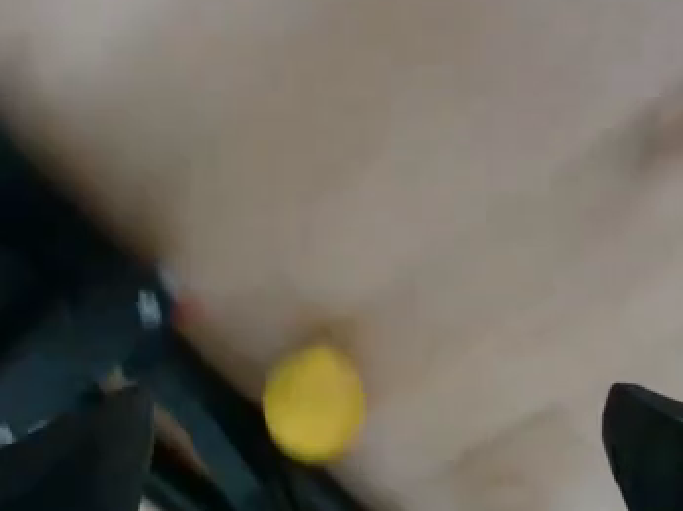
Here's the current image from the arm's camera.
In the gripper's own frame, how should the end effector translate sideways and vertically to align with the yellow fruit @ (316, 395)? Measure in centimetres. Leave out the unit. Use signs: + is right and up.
(-0.5, -7.4)
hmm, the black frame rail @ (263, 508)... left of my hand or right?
left
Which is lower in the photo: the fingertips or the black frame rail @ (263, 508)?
the black frame rail @ (263, 508)
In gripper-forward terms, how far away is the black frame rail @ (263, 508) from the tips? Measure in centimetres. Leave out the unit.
13.5
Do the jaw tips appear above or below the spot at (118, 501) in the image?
above
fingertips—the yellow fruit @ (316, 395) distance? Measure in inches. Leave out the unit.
6.3
